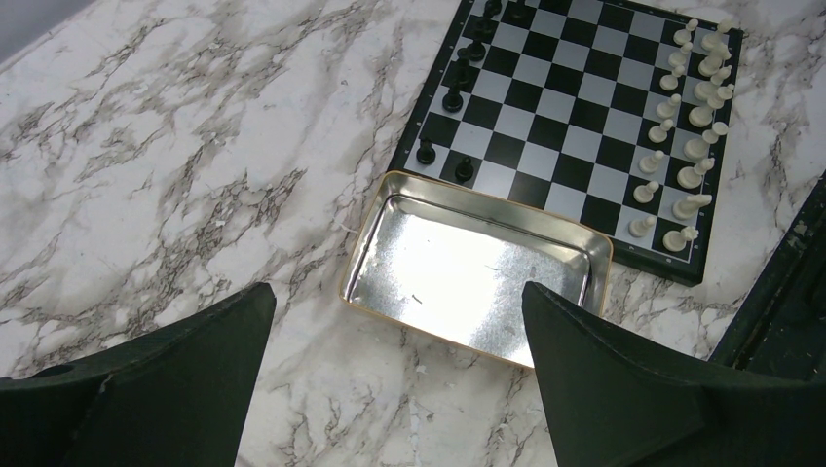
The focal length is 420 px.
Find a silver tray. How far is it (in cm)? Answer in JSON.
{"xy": [454, 245], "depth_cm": 37.1}
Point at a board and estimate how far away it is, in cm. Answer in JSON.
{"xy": [563, 94], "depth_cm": 40.3}
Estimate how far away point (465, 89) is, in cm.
40.6
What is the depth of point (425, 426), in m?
0.33
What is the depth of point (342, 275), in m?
0.37
